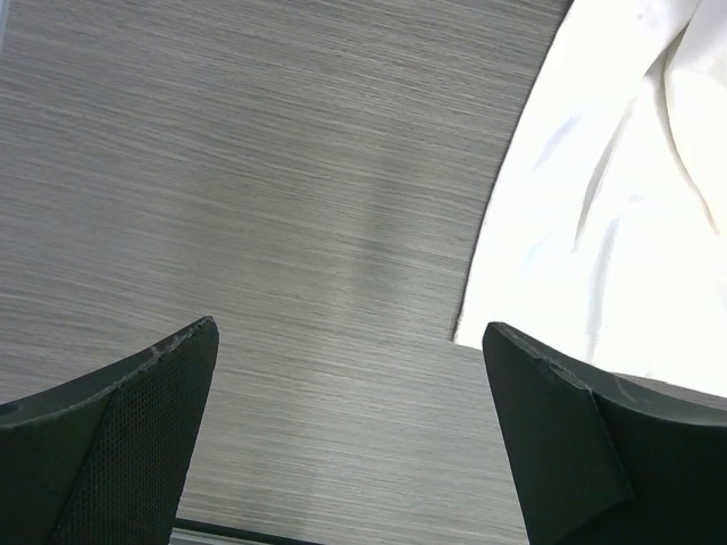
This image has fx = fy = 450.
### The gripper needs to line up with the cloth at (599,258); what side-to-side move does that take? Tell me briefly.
Measured left/right from the fingertips, the cloth at (599,258) sits 7.1 inches right.

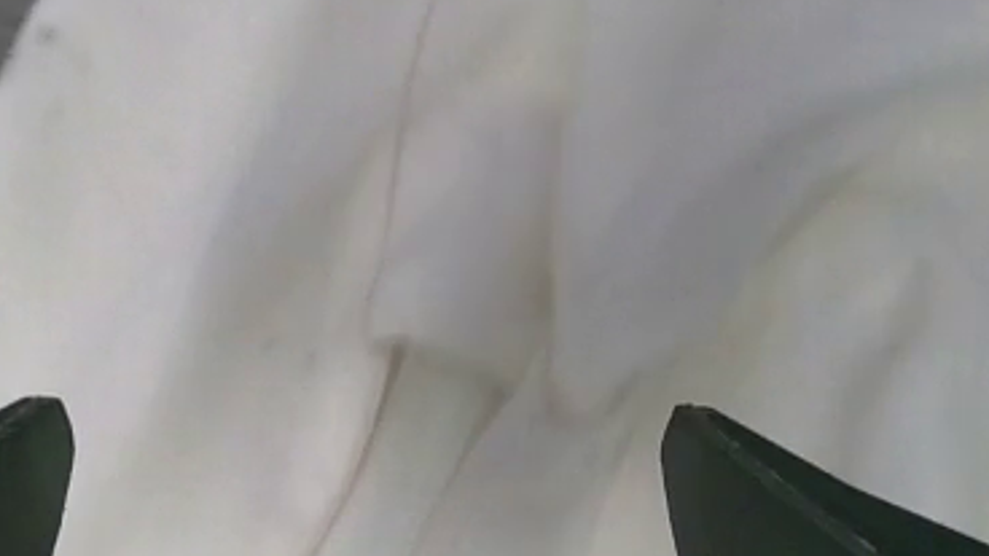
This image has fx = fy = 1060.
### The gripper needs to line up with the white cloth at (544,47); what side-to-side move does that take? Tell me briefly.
Measured left/right from the fingertips, the white cloth at (544,47) sits 1.3 inches right.

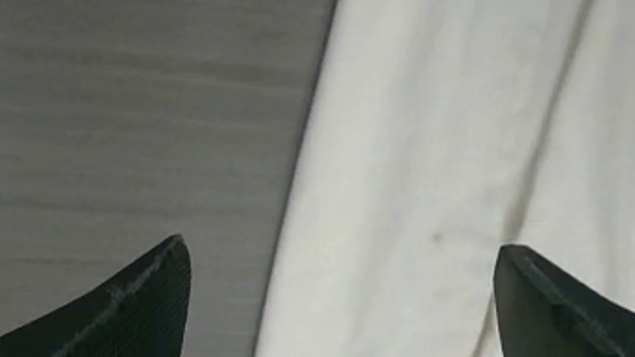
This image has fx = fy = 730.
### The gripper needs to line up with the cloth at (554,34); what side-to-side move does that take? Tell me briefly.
Measured left/right from the fingertips, the cloth at (554,34) sits 3.9 inches right.

